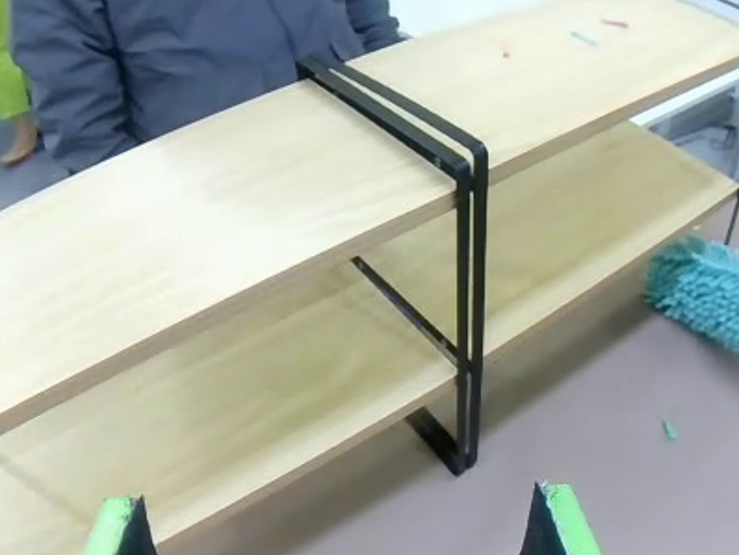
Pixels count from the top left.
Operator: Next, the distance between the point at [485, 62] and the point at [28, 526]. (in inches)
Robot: 20.5
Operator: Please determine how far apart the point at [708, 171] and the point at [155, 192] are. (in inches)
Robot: 23.3
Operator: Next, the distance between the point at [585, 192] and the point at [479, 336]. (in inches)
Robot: 10.7
